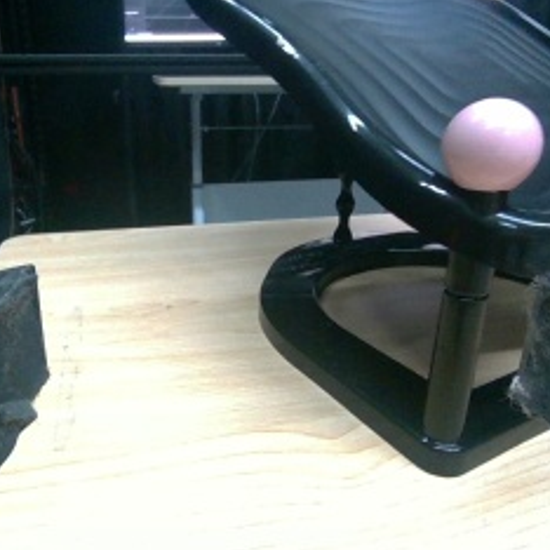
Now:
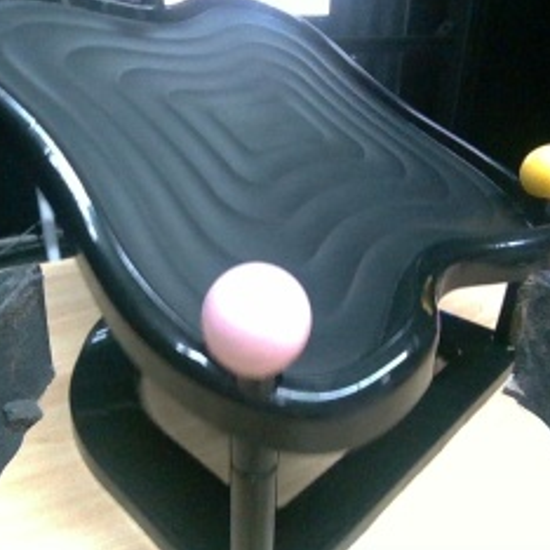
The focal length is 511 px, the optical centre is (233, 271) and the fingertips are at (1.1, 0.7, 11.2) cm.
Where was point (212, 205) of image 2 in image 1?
[425, 113]
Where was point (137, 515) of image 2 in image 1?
[328, 384]
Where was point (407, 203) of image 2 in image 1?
out of view
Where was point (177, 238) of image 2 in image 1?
[400, 128]
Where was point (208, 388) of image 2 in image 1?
[443, 211]
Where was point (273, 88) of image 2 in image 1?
[471, 43]
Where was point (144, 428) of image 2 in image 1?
[331, 328]
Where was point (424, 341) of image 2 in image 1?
out of view
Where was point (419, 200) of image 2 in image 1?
out of view
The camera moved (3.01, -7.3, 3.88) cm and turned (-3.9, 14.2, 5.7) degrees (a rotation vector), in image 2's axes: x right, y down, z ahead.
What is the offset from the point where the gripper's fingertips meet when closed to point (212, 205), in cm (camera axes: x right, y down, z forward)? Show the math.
In image 1: (425, 113)
Lens distortion: small
Corrected for the turn = (425, 113) rotated by (3.9, -14.2, -5.7) degrees = (276, 72)
Disparity in y = 72 - 205 = -133 px
Pixels from centre = 72 - 271 = -199 px
Depth = (focal length * move down - pixels from centre * move ahead) / disparity = (511 * (-7.3) - (-199) * 3.88) / (-133) = (-3730.3 - (-772.12)) / (-133) = -2958.18 / (-133) = 22.2 cm
Right of the camera = (x - centre x) * depth / focal length = (212 - 233) * 22.2 / 511 = -0.9 cm
Down from the camera = (y - centre y) * depth / focal length = (205 - 271) * 22.2 / 511 = -2.9 cm
Offset = (right, down, depth) - fingertips = (-0.9, -2.9, 22.2) - (1.1, 0.7, 11.2) = (-2.0, -3.6, 11.0) cm
Between the fingers? no
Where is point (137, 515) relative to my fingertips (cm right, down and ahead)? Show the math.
In image 1: (328, 384)
Lens distortion: small
Corrected for the turn = (328, 384) rotated by (3.9, -14.2, -5.7) degrees = (209, 343)
Disparity in y = 343 - 515 = -172 px
Pixels from centre = 343 - 271 = 72 px
Depth = (focal length * move down - pixels from centre * move ahead) / disparity = (511 * (-7.3) - 72 * 3.88) / (-172) = (-3730.3 - 279.36) / (-172) = -4009.66 / (-172) = 23.3 cm
Right of the camera = (x - centre x) * depth / focal length = (137 - 233) * 23.3 / 511 = -4.4 cm
Down from the camera = (y - centre y) * depth / focal length = (515 - 271) * 23.3 / 511 = 11.1 cm
Offset = (right, down, depth) - fingertips = (-4.4, 11.1, 23.3) - (1.1, 0.7, 11.2) = (-5.5, 10.4, 12.1) cm
Between the fingers? no
